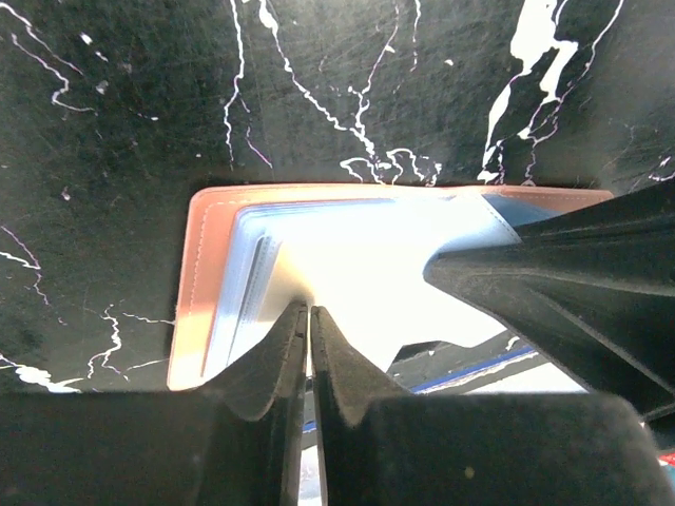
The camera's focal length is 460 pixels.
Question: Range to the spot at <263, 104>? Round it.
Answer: Depth: 4 inches.

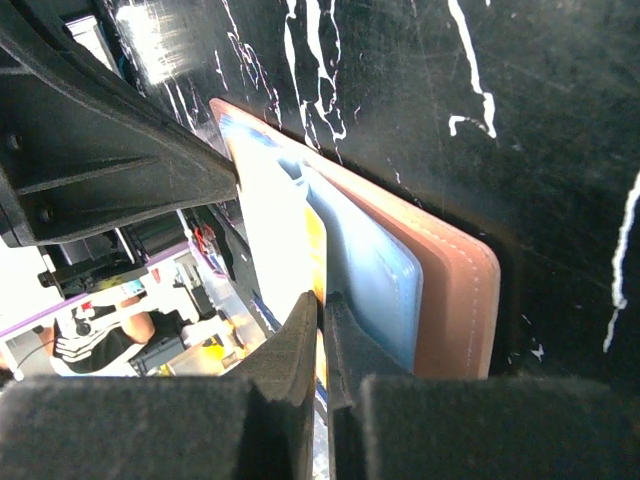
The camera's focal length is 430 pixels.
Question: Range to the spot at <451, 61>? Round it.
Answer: Depth: 3 inches.

